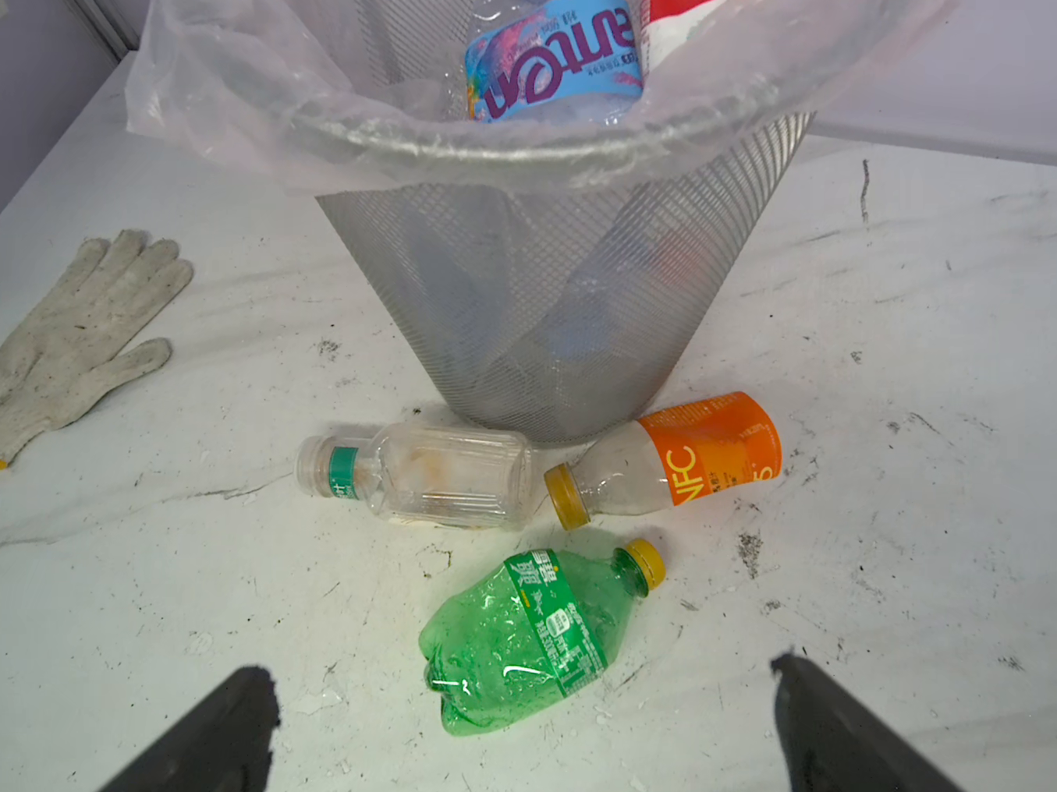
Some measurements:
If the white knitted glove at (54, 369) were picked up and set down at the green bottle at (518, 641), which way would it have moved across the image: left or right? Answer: Right
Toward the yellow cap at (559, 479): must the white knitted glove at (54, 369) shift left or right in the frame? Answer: Right
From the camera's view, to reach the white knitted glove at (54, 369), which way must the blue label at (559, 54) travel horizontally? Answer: Left
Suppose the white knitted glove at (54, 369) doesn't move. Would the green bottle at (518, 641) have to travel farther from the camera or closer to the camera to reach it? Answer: Farther
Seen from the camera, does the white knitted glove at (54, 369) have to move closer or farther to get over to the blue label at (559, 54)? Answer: Closer
